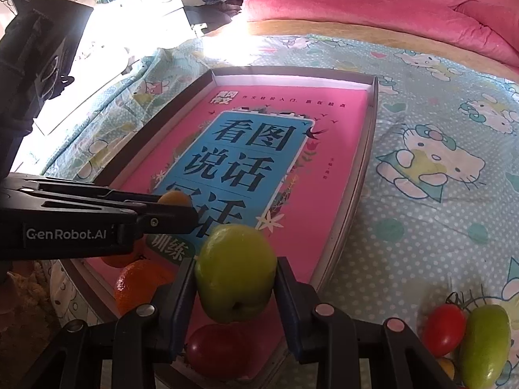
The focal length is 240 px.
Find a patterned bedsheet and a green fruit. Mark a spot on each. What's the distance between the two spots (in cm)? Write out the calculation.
Patterned bedsheet: at (426, 180), depth ≈ 15.4 cm
Green fruit: at (235, 269), depth ≈ 9.9 cm
Difference in the image plane ≈ 16.3 cm
Depth difference = 15.4 - 9.9 = 5.5 cm
Total distance = √(difference in the image plane² + depth difference²) = √(16.3² + 5.5²) = 17.2 cm
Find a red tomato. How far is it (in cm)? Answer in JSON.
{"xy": [217, 350], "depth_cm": 10.2}
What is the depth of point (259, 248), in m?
0.11
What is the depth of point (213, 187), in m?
0.20
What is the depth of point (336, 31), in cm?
40.8
